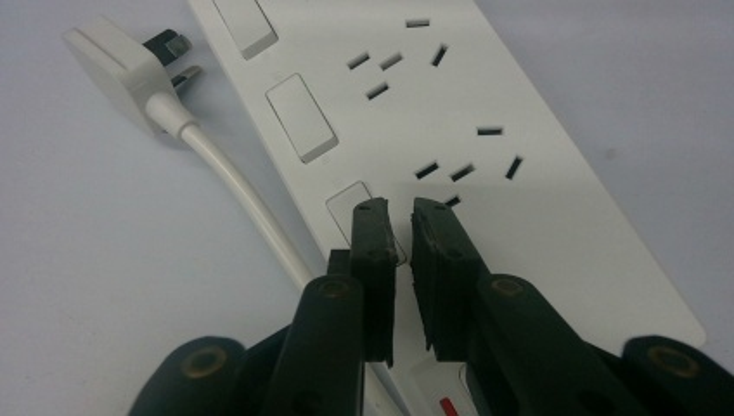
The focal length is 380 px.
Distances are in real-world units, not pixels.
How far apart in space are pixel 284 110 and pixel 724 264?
15.7cm

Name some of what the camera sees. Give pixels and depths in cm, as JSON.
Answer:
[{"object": "white power strip", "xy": [528, 172], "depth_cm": 11.5}]

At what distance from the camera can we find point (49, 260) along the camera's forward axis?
0.161m

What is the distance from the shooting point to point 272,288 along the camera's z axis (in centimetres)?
14.6

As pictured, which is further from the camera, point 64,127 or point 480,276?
point 64,127

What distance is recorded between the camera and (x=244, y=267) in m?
0.149

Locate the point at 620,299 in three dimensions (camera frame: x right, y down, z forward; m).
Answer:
(0.070, 0.025, 0.102)

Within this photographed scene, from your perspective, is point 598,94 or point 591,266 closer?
point 591,266

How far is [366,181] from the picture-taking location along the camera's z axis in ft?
0.398

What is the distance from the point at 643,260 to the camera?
0.108 metres

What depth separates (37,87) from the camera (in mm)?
173

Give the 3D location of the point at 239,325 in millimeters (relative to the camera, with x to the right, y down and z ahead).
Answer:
(-49, 46, 146)

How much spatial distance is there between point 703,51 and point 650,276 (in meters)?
0.091

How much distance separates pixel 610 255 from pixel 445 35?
0.085m

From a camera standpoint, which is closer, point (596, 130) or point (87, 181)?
point (596, 130)

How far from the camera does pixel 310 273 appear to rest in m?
0.131

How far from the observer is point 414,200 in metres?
0.114

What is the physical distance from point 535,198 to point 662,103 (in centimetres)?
6.9
